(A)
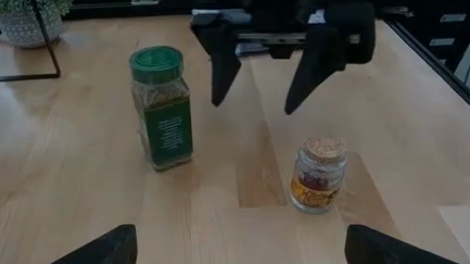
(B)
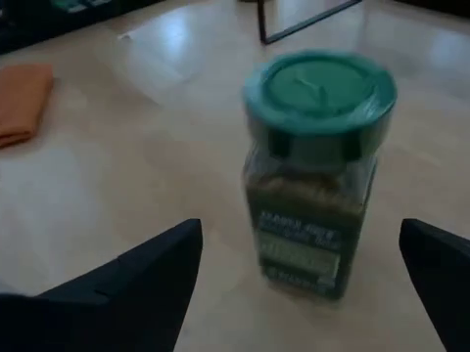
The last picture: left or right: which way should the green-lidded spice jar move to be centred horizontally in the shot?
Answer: left
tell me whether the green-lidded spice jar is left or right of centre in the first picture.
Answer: left
